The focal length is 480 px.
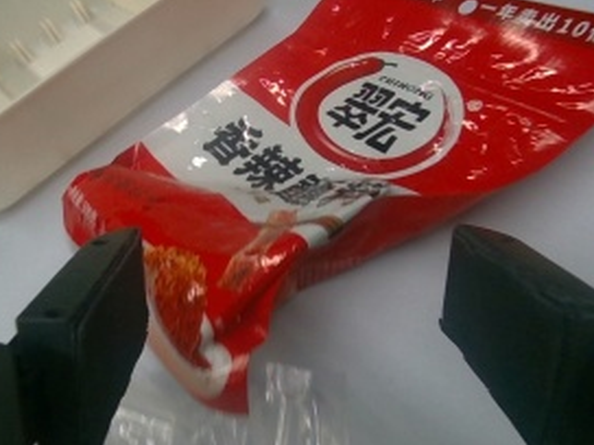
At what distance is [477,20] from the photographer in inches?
9.10

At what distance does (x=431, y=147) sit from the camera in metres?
0.209

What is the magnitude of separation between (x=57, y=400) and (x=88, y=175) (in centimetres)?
16.4

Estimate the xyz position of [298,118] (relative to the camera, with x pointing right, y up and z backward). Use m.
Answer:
(0.000, 0.052, -0.237)

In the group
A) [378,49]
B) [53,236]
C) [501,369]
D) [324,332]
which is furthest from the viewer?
[378,49]

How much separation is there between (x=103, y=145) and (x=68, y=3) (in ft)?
0.460

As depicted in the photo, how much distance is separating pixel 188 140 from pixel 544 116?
161 millimetres

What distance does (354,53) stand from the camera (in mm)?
251

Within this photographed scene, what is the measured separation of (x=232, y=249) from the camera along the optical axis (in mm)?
155

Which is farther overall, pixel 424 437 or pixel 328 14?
pixel 328 14

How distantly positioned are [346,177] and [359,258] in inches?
1.73

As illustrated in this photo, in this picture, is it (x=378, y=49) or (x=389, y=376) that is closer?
(x=389, y=376)

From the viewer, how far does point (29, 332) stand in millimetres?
62

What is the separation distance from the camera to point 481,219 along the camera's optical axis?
7.38 inches

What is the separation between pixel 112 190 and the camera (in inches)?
7.65

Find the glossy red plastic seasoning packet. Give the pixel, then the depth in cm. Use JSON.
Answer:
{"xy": [361, 145], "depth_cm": 22.0}

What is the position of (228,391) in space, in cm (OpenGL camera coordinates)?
(-2.1, -5.2, -14.6)

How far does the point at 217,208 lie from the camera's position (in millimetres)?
183
